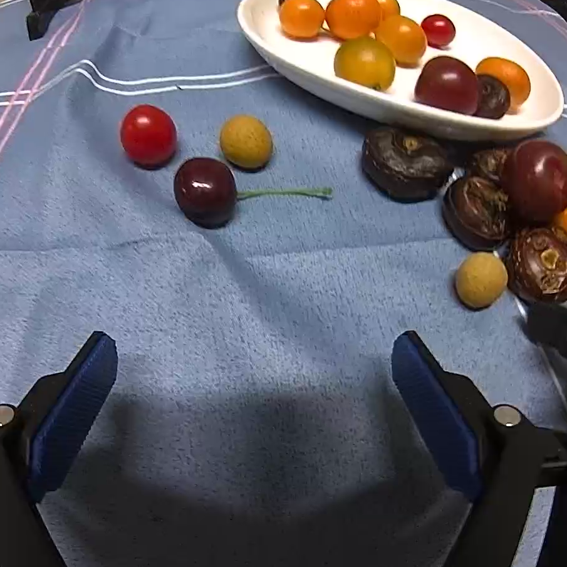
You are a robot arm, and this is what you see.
I need the dark cherry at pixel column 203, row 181 at the white plate at pixel column 297, row 67. Do I move it left or right in the picture?
Answer: Right
With the blue cloth at pixel column 255, row 483 as the destination, does the white plate at pixel column 297, row 67 travel closer to the camera or farther from the camera?
Answer: Closer
To get to the dark cherry, which way along the depth axis does the blue cloth at pixel column 255, row 483 move, closer to the camera or farther from it?
Answer: Farther
If the robot picked up the blue cloth at pixel column 255, row 483 and set it down at the yellow fruit at pixel column 245, row 138, would the object move farther from the camera or closer to the camera?
Answer: Farther
Is the width of the yellow fruit at pixel column 245, row 138 smaller than 1 cm?
Answer: No
